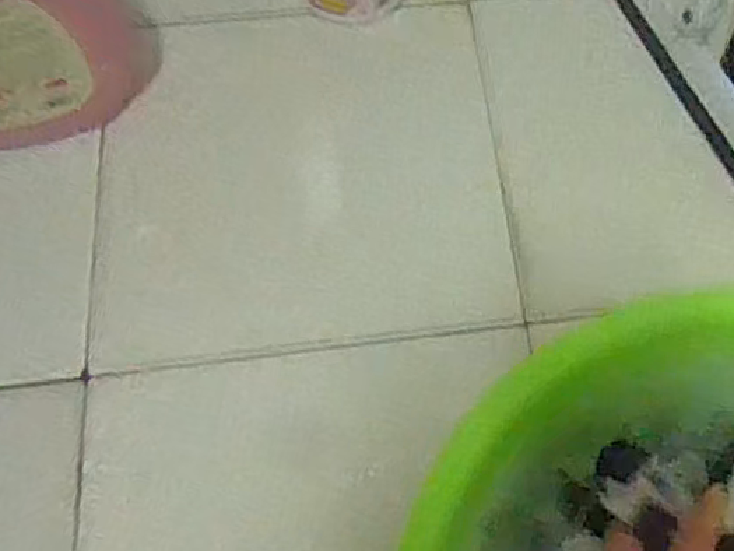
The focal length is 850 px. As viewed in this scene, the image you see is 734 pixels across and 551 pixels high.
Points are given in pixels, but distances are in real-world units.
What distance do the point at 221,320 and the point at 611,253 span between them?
0.29 metres

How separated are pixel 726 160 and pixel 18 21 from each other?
50.3 centimetres

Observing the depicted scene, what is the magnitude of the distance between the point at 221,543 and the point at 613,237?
0.34 meters

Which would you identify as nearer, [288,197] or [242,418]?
[242,418]

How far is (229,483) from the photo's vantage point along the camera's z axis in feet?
1.85

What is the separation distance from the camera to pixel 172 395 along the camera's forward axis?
58.9cm

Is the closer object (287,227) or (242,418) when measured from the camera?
(242,418)

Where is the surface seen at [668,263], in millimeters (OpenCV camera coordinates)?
(222, -9, 596)

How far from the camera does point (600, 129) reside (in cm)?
65.3

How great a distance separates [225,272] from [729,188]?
383 millimetres

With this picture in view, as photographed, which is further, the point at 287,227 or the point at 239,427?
the point at 287,227

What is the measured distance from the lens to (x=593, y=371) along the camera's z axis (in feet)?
1.49

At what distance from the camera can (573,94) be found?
2.187ft

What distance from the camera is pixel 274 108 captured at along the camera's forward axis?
674 mm

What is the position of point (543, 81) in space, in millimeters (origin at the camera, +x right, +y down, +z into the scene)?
(145, -159, 673)

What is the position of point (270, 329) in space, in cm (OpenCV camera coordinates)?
(-6.6, 3.8, 62.8)

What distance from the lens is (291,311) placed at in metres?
0.63

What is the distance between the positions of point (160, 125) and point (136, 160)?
0.03 meters

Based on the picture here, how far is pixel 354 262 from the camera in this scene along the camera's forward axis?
64.5 centimetres

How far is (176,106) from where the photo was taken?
26.48 inches

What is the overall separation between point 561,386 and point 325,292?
236 millimetres
